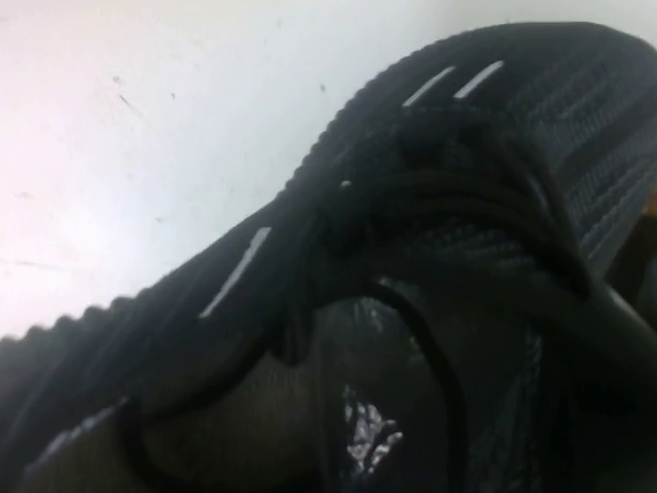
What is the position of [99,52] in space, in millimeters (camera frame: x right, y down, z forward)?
(-127, -108, 385)

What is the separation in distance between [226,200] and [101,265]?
81 mm

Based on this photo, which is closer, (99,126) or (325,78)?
(99,126)

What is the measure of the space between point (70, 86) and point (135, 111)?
0.036 metres

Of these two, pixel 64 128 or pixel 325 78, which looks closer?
pixel 64 128

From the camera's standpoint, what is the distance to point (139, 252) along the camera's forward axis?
38.9 centimetres

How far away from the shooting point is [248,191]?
42.0 cm

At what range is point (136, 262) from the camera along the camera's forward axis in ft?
1.272

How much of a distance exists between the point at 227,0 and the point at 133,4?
0.057 metres

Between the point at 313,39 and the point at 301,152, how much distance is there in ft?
0.245

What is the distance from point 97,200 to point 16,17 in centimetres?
10.3

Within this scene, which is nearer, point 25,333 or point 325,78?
point 25,333

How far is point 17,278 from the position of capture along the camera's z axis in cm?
36.1

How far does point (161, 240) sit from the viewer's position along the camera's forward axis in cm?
39.5

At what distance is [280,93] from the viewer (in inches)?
17.06

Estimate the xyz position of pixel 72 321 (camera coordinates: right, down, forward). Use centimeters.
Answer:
(-13.3, 3.9, 36.1)

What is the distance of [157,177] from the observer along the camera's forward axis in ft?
1.298

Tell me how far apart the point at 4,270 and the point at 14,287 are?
10 millimetres

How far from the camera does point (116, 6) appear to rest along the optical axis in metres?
0.390

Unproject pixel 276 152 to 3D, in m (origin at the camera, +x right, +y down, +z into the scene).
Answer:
(-0.032, -0.059, 0.429)

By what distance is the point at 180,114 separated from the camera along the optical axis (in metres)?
0.403
